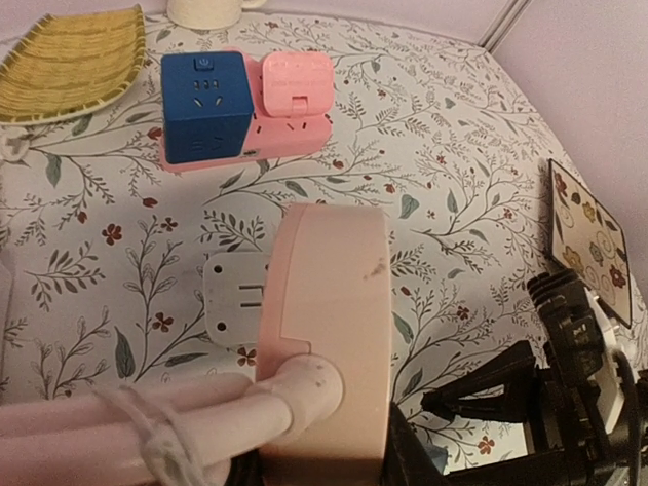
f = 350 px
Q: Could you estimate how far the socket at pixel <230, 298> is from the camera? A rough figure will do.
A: 22 cm.
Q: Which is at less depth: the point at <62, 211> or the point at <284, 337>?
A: The point at <284, 337>.
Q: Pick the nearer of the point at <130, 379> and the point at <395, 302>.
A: The point at <130, 379>.
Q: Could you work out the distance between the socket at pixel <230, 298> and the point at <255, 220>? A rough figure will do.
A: 7 cm.
